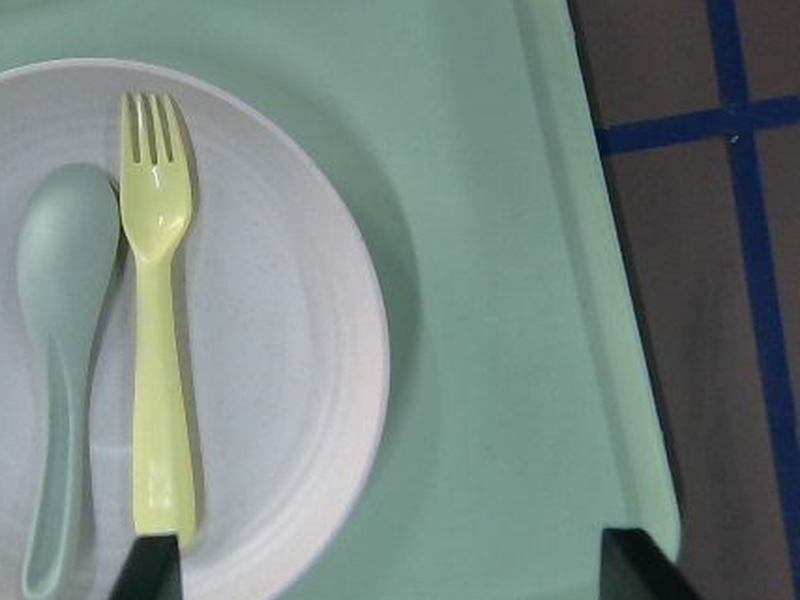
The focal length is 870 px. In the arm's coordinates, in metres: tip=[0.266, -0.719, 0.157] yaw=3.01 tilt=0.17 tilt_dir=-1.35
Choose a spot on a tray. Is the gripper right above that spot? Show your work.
Tray: at (386, 15)
Where the gripper would land: (385, 438)
Error right in the image ≈ 0.003 m
Error up in the image ≈ 0.150 m
Image right, in the arm's axes = (cos(yaw), sin(yaw)) = (cos(3.01), sin(3.01)) = (-0.991, 0.131)
Image up, in the arm's axes = (-sin(yaw), cos(yaw)) = (-0.131, -0.991)
Move = error right * image right + error up * image up = 0.003 * (-0.991, 0.131) + 0.150 * (-0.131, -0.991) = (-0.023, -0.148) m
Goal = tip + move = (0.266, -0.719) + (-0.023, -0.148) = (0.243, -0.867) m
Length of the move = sqrt((-0.023)^2 + (-0.148)^2) = 0.150 m
Lined up (within 0.02 m)? 0.150 >= 0.02, so no
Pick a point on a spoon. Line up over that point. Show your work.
Spoon: at (70, 224)
Where the gripper would land: (385, 438)
Error right in the image ≈ -0.108 m
Error up in the image ≈ 0.077 m
Image right, in the arm's axes = (cos(yaw), sin(yaw)) = (cos(3.01), sin(3.01)) = (-0.991, 0.131)
Image up, in the arm's axes = (-sin(yaw), cos(yaw)) = (-0.131, -0.991)
Move = error right * image right + error up * image up = -0.108 * (-0.991, 0.131) + 0.077 * (-0.131, -0.991) = (0.097, -0.090) m
Goal = tip + move = (0.266, -0.719) + (0.097, -0.090) = (0.363, -0.809) m
Length of the move = sqrt(0.097^2 + (-0.090)^2) = 0.132 m
Lined up to begin with (within 0.02 m)? 0.132 >= 0.02, so no
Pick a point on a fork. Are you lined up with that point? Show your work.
Fork: at (154, 156)
Where the gripper would land: (385, 438)
Error right in the image ≈ -0.079 m
Error up in the image ≈ 0.102 m
Image right, in the arm's axes = (cos(yaw), sin(yaw)) = (cos(3.01), sin(3.01)) = (-0.991, 0.131)
Image up, in the arm's axes = (-sin(yaw), cos(yaw)) = (-0.131, -0.991)
Move = error right * image right + error up * image up = -0.079 * (-0.991, 0.131) + 0.102 * (-0.131, -0.991) = (0.065, -0.111) m
Goal = tip + move = (0.266, -0.719) + (0.065, -0.111) = (0.331, -0.830) m
Length of the move = sqrt(0.065^2 + (-0.111)^2) = 0.129 m
Lined up (within 0.02 m)? 0.129 >= 0.02, so no
